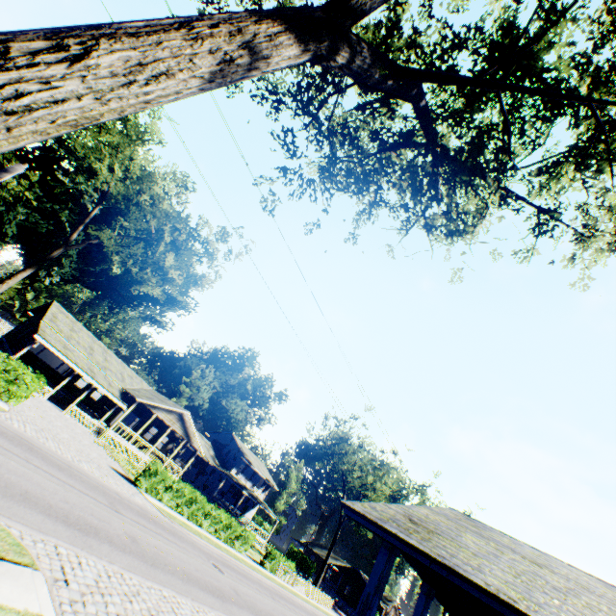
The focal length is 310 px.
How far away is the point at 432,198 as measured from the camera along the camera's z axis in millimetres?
9117

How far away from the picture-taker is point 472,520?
824 centimetres

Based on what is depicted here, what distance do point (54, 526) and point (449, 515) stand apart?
11.3 m

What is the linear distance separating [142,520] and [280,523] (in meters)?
68.9

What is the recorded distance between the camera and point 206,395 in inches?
2527

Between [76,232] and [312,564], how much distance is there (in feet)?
223

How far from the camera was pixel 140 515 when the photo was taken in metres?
16.6

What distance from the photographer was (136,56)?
1853mm

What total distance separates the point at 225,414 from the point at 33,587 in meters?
66.8

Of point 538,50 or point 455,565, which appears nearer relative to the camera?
point 455,565

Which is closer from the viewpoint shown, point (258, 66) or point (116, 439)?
point (258, 66)

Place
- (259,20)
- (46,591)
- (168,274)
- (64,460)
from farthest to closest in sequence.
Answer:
(168,274) → (64,460) → (46,591) → (259,20)

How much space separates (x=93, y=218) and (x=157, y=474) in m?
45.6

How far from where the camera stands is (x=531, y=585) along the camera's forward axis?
4328 mm

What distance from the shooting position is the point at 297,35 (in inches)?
111

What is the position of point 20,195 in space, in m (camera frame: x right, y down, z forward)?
(-40.29, -15.72, 43.19)

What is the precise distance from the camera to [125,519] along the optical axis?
47.3 ft

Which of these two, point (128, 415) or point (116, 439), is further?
point (128, 415)

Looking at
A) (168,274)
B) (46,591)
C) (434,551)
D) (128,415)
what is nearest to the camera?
(434,551)

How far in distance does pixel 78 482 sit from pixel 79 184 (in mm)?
46479

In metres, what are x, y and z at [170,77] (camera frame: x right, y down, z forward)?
(-0.90, -1.52, 2.03)

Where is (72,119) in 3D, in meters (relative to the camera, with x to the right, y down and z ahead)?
(-1.32, -1.05, 1.73)

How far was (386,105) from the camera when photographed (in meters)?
8.38
